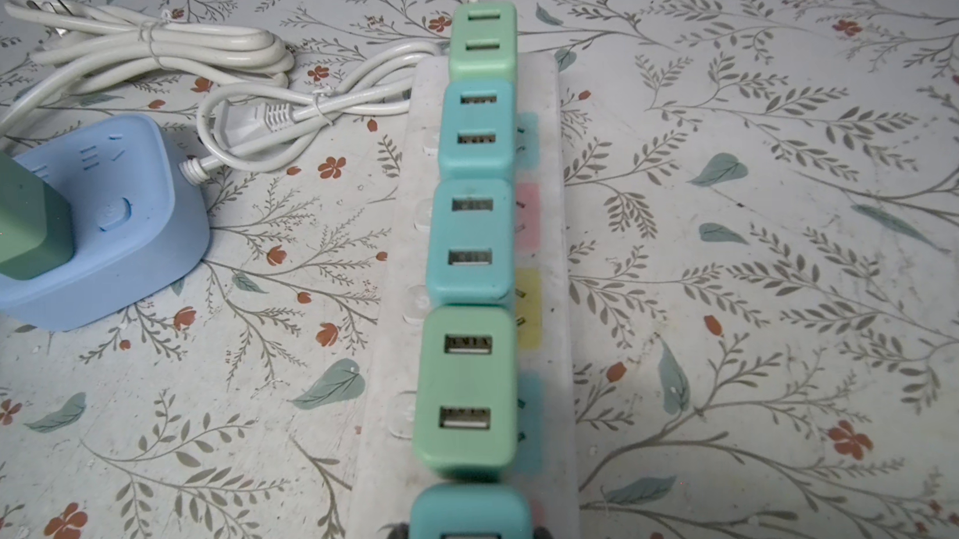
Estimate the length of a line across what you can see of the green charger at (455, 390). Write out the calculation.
Real size ~ 2.5 cm
Opposite edges: (418, 390), (517, 392)
Size in the image = sqrt((517 - 418)**2 + (392 - 390)**2) = 99 px
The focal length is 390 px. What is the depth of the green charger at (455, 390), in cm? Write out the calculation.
Distance from the camera = focal length * real size / size in the image = 390 * 2.5 / 99 = 9.8 cm
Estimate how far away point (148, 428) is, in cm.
18.0
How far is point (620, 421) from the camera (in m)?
0.166
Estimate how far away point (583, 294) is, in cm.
19.0
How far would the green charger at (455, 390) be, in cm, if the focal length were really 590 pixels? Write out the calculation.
Distance from the camera = focal length * real size / size in the image = 590 * 2.5 / 99 = 14.9 cm
